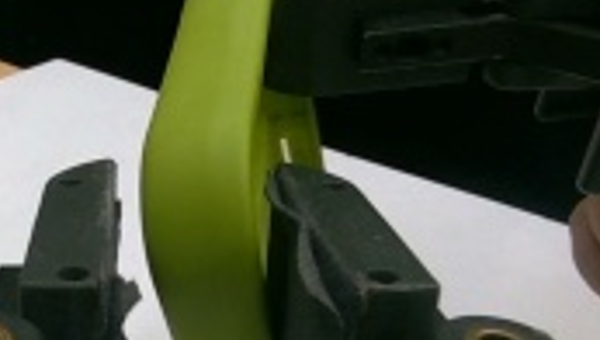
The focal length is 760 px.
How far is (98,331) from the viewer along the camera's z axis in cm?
8.0

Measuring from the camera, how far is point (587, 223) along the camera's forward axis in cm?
19.7

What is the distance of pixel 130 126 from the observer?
0.507 metres

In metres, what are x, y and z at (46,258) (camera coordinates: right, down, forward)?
(-0.029, 0.010, 0.083)

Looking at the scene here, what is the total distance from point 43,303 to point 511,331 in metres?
0.050

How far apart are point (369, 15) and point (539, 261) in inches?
13.29

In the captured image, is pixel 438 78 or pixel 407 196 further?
pixel 407 196

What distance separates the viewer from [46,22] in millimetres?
1496

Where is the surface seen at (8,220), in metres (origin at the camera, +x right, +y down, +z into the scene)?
(-0.152, 0.025, 0.377)

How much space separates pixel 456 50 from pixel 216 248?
67 millimetres

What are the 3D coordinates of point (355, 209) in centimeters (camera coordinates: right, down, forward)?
(0.7, 0.5, 10.0)

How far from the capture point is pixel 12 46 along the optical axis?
4.881 feet

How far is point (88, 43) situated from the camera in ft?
4.758

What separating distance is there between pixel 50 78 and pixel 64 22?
976mm

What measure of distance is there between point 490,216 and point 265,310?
40.4 centimetres

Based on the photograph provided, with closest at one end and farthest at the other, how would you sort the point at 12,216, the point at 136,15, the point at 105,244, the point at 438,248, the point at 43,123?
the point at 105,244, the point at 12,216, the point at 438,248, the point at 43,123, the point at 136,15

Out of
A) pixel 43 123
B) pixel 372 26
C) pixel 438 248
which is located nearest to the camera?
pixel 372 26

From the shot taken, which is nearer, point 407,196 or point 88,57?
point 407,196

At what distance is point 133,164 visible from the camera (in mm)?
459

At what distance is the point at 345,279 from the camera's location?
8.3cm

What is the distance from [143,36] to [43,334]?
1.339 meters

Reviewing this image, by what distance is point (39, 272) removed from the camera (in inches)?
3.15

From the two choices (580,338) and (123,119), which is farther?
(123,119)
